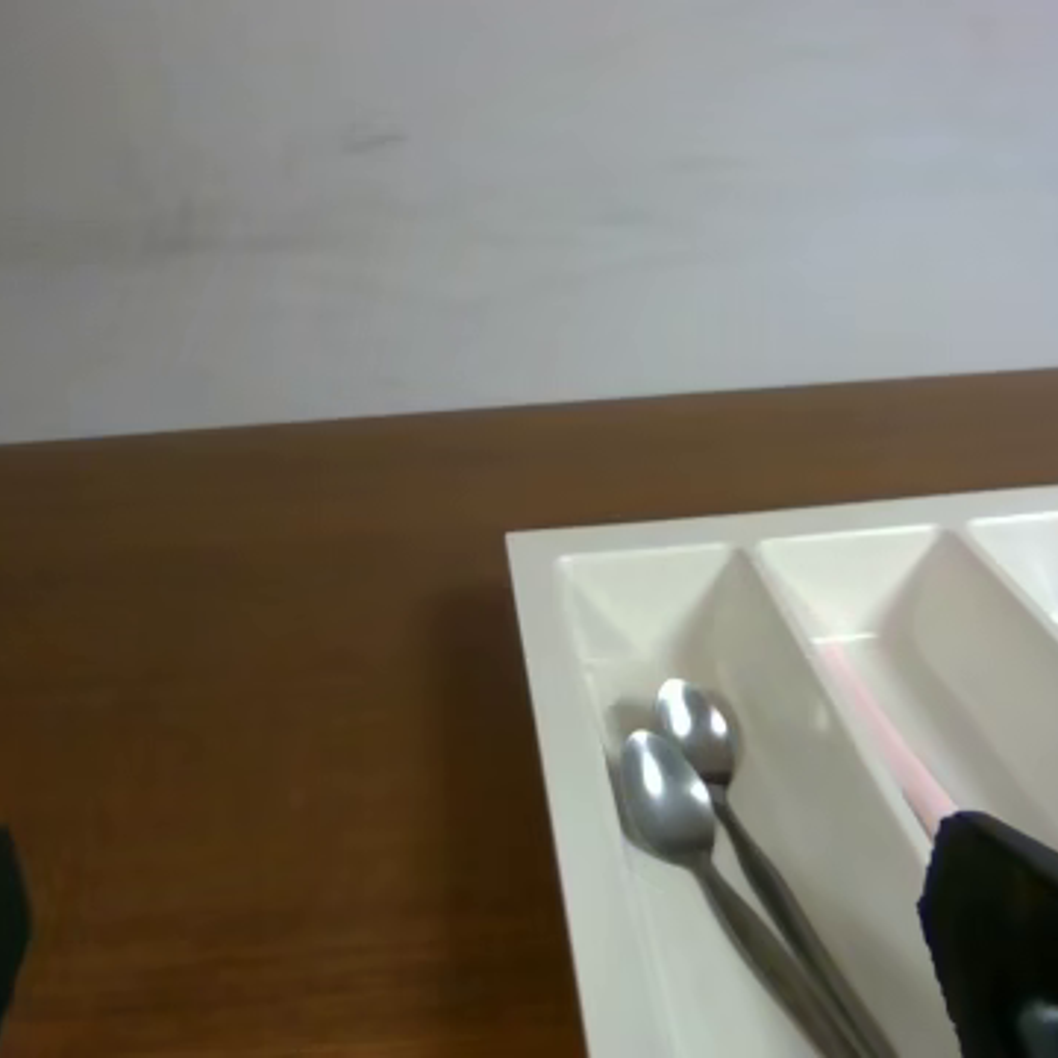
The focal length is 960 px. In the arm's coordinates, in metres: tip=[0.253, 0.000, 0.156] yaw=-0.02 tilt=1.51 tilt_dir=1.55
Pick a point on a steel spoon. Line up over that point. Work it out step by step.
Steel spoon: at (692, 715)
Going straight down, the gripper lands: below the image
Offset right in the image ≈ 0.064 m
Offset up in the image ≈ 0.183 m
Image right, in the arm's axes = (cos(yaw), sin(yaw)) = (cos(-0.02), sin(-0.02)) = (1.000, -0.020)
Image up, in the arm's axes = (-sin(yaw), cos(yaw)) = (0.020, 1.000)
Move = offset right × image right + offset up × image up = 0.064 × (1.000, -0.020) + 0.183 × (0.020, 1.000) = (0.068, 0.182) m
Target = tip + move = (0.253, 0.000) + (0.068, 0.182) = (0.321, 0.182) m
Length of the move = √(0.068² + 0.182²) = 0.194 m
Already lined up (within 0.02 m)? 0.194 ≥ 0.02, so no
